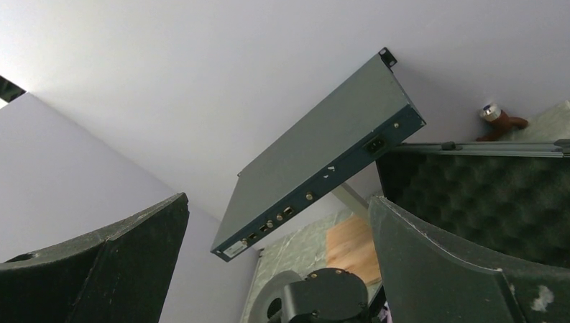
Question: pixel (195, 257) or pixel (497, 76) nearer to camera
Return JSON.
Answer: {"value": "pixel (497, 76)"}

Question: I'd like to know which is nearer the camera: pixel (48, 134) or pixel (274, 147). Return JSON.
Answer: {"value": "pixel (274, 147)"}

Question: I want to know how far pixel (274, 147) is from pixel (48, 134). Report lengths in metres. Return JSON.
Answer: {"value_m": 0.662}

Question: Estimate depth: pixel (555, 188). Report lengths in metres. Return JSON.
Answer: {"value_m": 0.329}

